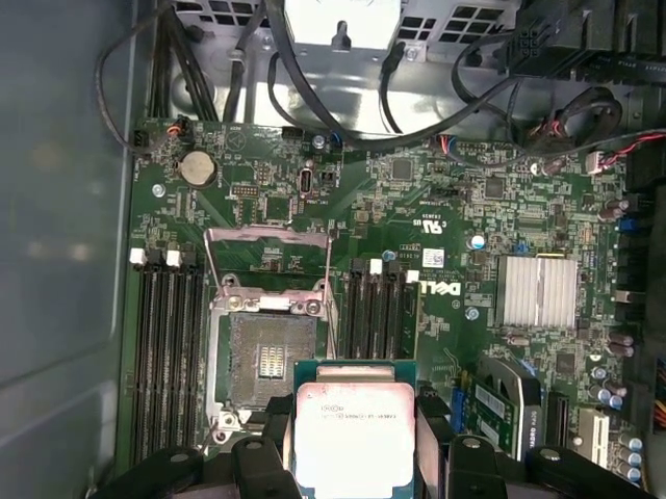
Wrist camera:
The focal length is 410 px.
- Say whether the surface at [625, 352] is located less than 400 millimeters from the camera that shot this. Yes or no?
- yes
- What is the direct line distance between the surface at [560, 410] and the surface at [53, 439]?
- Around 278 millimeters, point to point.
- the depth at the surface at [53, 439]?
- 195 millimeters from the camera.
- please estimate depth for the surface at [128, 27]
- 238 millimeters.
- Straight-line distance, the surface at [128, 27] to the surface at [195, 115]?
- Around 60 millimeters, point to point.
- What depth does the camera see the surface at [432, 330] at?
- Maybe 256 millimeters.
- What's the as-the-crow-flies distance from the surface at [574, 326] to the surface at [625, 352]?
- Looks like 33 millimeters.
